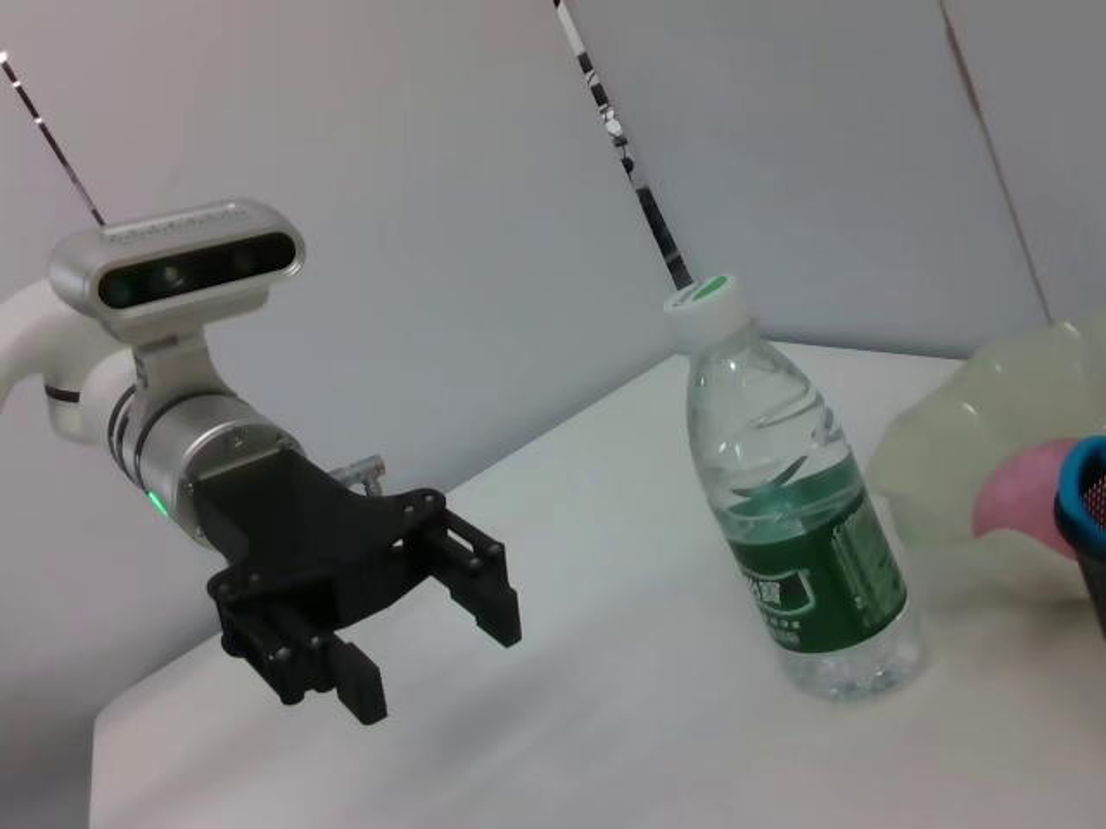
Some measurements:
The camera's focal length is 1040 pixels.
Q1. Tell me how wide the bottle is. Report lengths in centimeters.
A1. Best guess: 5.9 cm.

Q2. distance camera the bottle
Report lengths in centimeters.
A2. Maybe 40.0 cm.

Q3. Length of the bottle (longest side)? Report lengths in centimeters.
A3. 18.2 cm, roughly.

